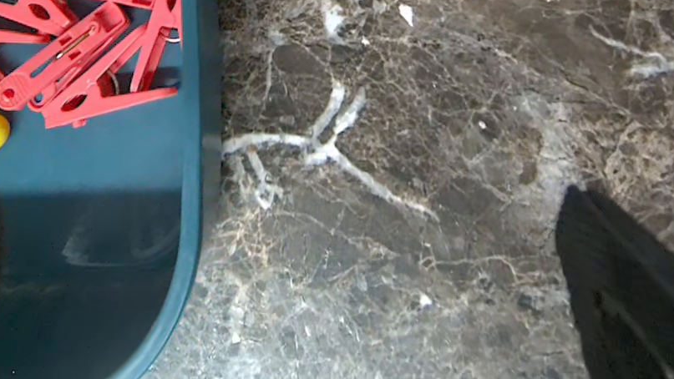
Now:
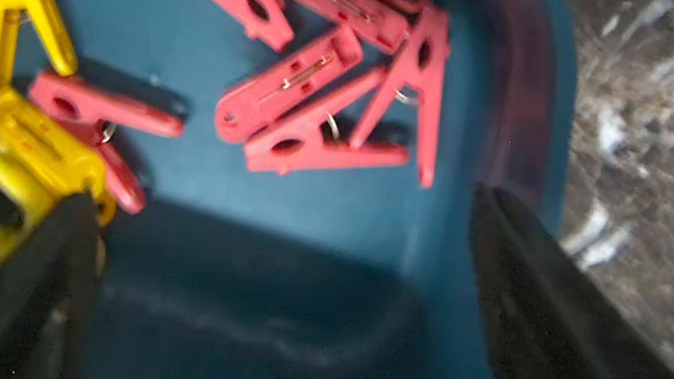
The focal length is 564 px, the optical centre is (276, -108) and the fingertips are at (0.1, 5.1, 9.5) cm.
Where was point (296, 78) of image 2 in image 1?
[65, 50]
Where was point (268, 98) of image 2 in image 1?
[43, 70]
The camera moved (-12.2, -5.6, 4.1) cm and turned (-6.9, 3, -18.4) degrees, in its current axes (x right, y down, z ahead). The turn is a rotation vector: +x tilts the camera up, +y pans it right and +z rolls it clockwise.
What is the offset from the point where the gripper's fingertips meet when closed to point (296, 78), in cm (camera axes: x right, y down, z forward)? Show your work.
In image 1: (65, 50)
Lens distortion: small
Without the rotation = (65, 50) rotated by (6.9, -3, 18.4) degrees = (7, -96)
Parallax in x = 7 - 296 = -289 px
Pixels from centre = 7 - 276 = -269 px
Depth = (focal length * move right - pixels from centre * move ahead) / parallax = (564 * (-12.2) - (-269) * 4.1) / (-289) = (-6880.8 - (-1102.9)) / (-289) = -5777.9 / (-289) = 20.0 cm
Right of the camera ~ 0.7 cm
Down from the camera ~ 6.2 cm
Offset = (right, down, depth) - fingertips = (0.7, 6.2, 20.0) - (0.1, 5.1, 9.5) = (0.6, 1.1, 10.5) cm
Is that point where the fingertips would close? no
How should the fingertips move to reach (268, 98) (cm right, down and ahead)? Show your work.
In image 1: (43, 70)
Lens distortion: small
Without the rotation = (43, 70) rotated by (6.9, -3, 18.4) degrees = (-20, -84)
Parallax in x = -20 - 268 = -288 px
Pixels from centre = -20 - 276 = -296 px
Depth = (focal length * move right - pixels from centre * move ahead) / parallax = (564 * (-12.2) - (-296) * 4.1) / (-288) = (-6880.8 - (-1213.6)) / (-288) = -5667.2 / (-288) = 19.7 cm
Right of the camera ~ -0.3 cm
Down from the camera ~ 6.7 cm
Offset = (right, down, depth) - fingertips = (-0.3, 6.7, 19.7) - (0.1, 5.1, 9.5) = (-0.4, 1.6, 10.2) cm
Is that point where the fingertips would close? no
